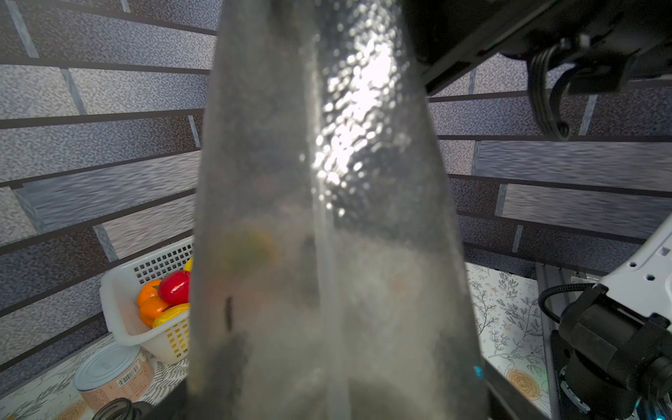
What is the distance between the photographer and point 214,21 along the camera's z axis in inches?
23.47

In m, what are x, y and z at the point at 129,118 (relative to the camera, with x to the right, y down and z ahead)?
(-0.437, -0.176, 0.488)

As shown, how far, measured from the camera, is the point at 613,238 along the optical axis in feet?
1.576

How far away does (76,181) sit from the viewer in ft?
1.439

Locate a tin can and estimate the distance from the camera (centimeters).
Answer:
(109, 368), 34.0 centimeters

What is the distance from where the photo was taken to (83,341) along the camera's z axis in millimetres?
475

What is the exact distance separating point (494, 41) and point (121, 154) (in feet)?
2.127

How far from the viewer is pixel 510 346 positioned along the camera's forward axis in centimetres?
38.6

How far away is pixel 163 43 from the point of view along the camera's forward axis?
518mm

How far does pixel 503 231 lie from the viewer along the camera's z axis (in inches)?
23.15

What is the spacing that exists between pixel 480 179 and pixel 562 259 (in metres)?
0.245

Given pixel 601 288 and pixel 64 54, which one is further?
pixel 64 54

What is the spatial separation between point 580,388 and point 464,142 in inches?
18.00

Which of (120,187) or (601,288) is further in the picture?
(120,187)

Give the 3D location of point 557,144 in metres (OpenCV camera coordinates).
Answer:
(0.446, -0.123, 0.483)

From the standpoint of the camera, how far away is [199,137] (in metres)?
0.607

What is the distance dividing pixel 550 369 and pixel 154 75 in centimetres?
88.6

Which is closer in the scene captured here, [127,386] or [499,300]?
[127,386]
